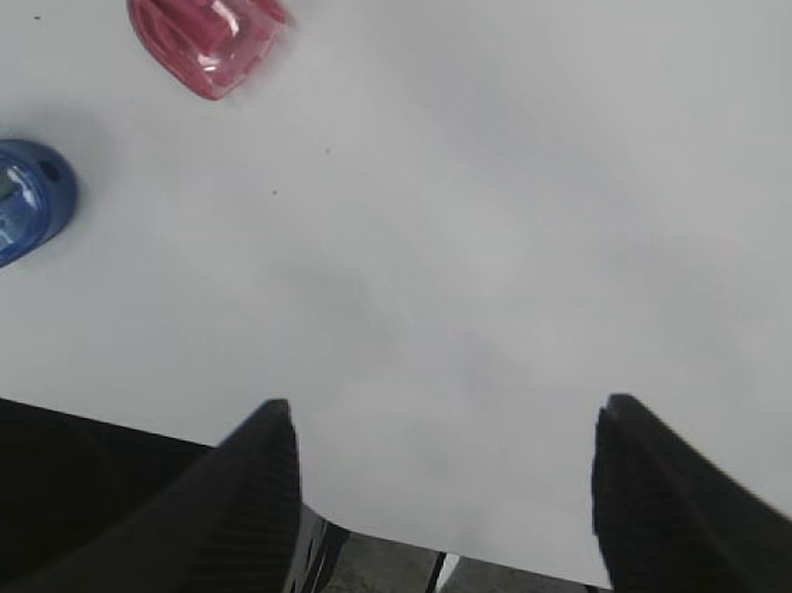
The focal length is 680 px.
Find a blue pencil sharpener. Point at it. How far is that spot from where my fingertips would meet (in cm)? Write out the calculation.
Where the fingertips would meet: pixel (444, 417), depth: about 12.1 cm
Blue pencil sharpener: pixel (38, 186), depth: about 21.8 cm
Ahead = object depth - fingertip depth = 21.8 - 12.1 = 9.7 cm
Right of the fingertips: about -12.9 cm
Down from the fingertips: about -5.3 cm
Total distance = sqrt(ahead^2 + right^2 + down^2) = sqrt(9.7^2 + (-12.9)^2 + (-5.3)^2) = 17.0 cm
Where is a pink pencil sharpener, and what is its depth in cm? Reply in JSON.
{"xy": [203, 18], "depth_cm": 20.6}
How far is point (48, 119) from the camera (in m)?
0.228
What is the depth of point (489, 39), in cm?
22.3
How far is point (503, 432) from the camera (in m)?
0.271
